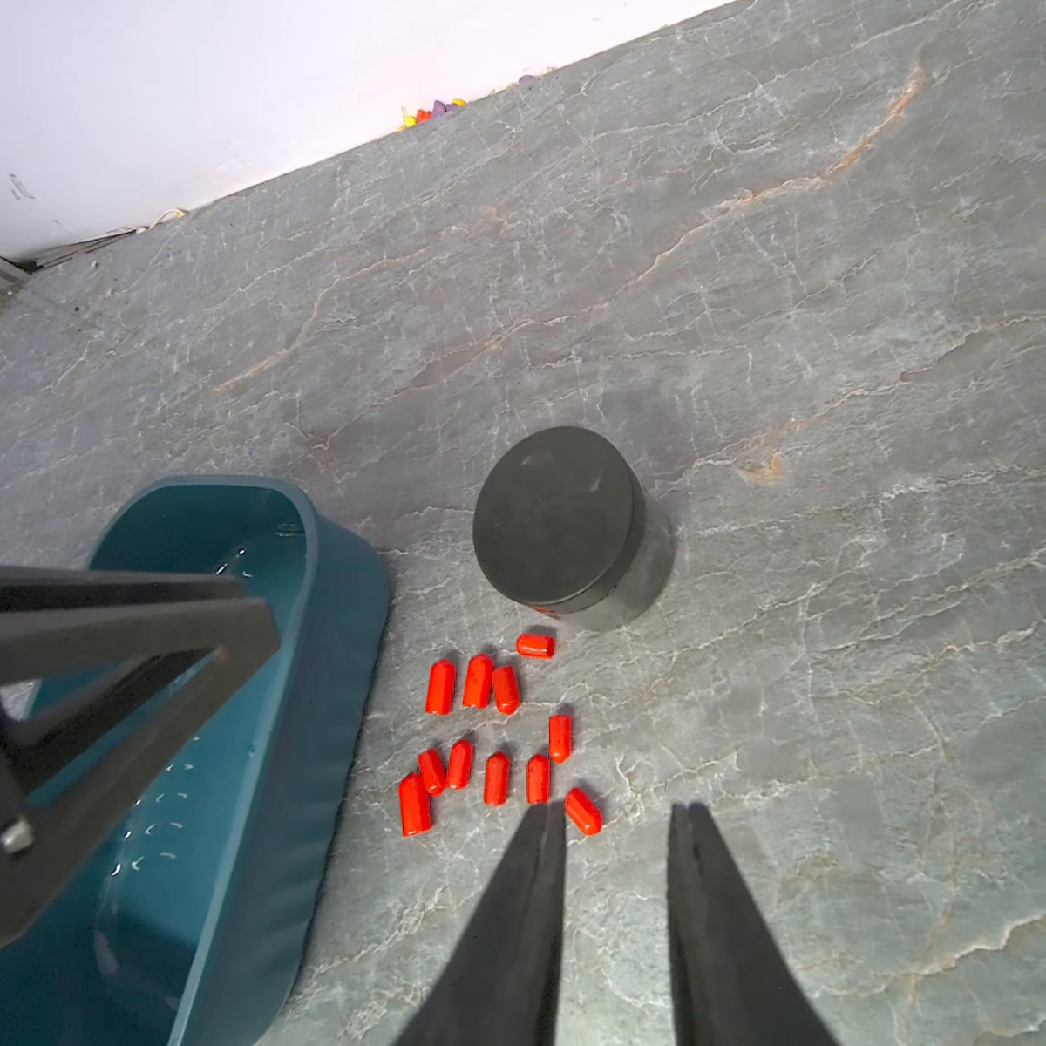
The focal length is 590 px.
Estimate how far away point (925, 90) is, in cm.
30.0
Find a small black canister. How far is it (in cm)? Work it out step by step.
Pixel: (573, 542)
Endpoints: (493, 585), (641, 487)
Apparent size = √((641 − 493)² + (585 − 487)²) = 178 px
Actual size ≈ 6.6 cm
Depth = focal length × actual size ÷ apparent size = 590 × 6.6 ÷ 178 = 21.9 cm
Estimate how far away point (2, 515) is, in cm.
47.6
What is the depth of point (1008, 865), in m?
0.19
